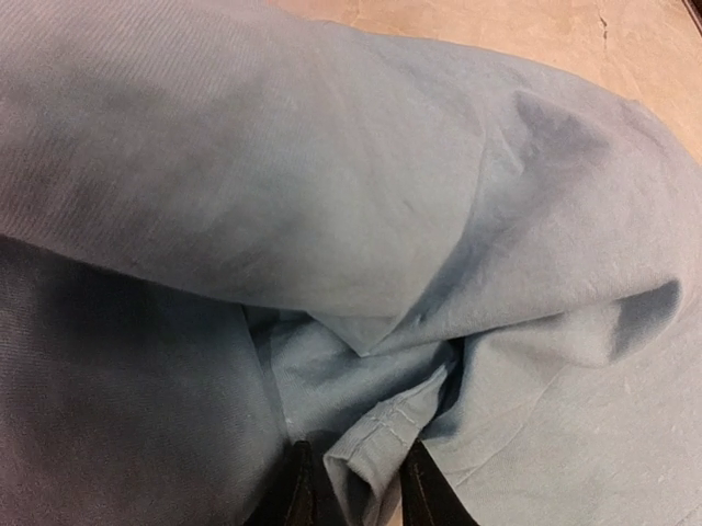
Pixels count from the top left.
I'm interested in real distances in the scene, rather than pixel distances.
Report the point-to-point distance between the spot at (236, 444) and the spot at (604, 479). 12.1 cm
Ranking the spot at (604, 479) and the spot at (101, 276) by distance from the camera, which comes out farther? the spot at (604, 479)
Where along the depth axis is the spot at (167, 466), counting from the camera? 7.1 cm
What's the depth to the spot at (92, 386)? 6.7 cm
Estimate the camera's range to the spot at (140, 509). 6.3 cm
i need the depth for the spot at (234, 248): 6.7 cm
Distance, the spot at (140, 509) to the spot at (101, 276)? 5.4 cm
